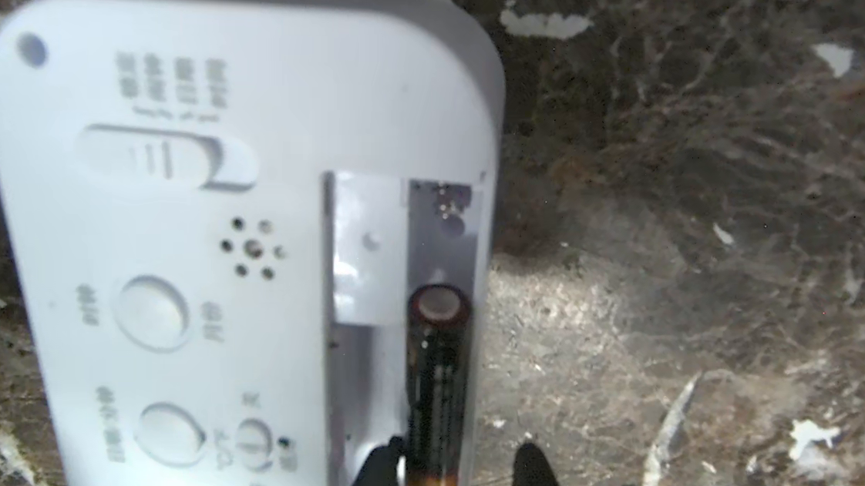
<question>How far must the end effector travel sideways and vertically to aim directly at the alarm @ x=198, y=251? (Unit: m) Roughly is fine.</question>
<answer>0.04 meters to the left, 0.04 meters up</answer>
<question>In this image, is the black battery less than 0.04 meters from the tips of the fingers?</question>
<answer>Yes</answer>
